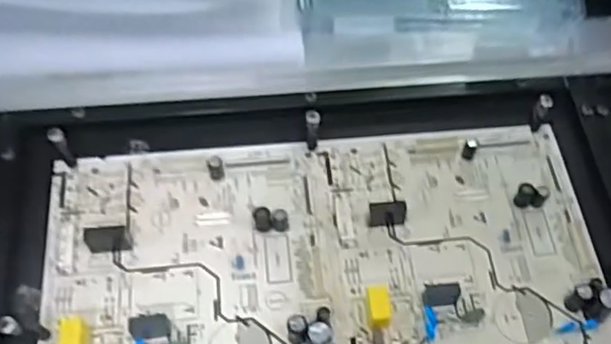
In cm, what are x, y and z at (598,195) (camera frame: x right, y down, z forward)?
(16.9, 1.3, 34.5)

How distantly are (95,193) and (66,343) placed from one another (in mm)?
93

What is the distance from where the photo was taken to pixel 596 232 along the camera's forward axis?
1.093ft

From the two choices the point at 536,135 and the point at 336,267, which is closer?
the point at 336,267

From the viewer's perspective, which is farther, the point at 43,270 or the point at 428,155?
the point at 428,155

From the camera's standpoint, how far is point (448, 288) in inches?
12.09

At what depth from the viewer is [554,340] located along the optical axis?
0.986 feet

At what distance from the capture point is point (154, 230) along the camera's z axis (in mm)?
342

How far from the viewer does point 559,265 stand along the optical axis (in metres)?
0.324

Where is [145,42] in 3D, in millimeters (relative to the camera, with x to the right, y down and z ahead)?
(-91, -73, 388)

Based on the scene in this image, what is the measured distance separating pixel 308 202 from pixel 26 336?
6.10 inches

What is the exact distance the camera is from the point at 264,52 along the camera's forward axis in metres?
0.392

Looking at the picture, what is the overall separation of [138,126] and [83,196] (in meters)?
0.052

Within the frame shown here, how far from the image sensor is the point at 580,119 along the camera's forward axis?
371 mm

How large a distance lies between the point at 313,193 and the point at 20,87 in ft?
0.588

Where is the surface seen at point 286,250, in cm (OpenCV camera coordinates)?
(-1.0, 4.3, 33.4)

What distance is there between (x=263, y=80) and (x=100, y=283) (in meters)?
0.153

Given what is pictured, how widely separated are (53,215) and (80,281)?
0.042m

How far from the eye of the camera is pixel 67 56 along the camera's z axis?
0.386m

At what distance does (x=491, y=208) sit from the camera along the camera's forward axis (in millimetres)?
346

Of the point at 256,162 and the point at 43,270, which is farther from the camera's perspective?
the point at 256,162
